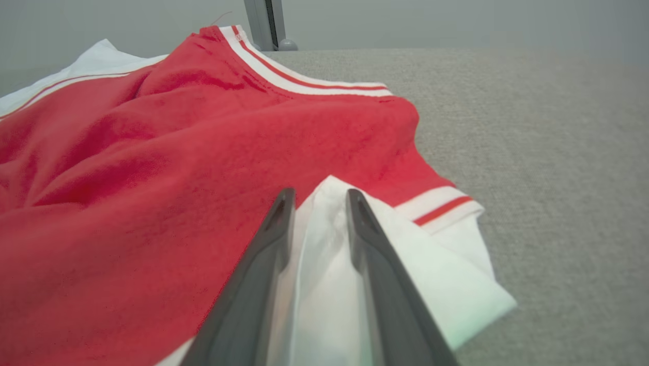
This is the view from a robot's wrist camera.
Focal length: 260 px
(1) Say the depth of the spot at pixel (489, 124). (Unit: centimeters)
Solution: Roughly 15.3cm from the viewpoint.
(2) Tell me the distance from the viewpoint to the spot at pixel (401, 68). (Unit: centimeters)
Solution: Roughly 20.4cm from the viewpoint.
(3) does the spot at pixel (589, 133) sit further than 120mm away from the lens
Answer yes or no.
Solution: Yes.
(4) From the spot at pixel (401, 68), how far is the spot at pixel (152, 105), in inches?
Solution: I'd say 7.1in.
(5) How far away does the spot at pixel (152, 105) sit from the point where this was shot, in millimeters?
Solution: About 148mm.
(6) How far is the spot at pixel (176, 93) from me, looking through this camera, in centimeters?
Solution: I'd say 16.0cm.
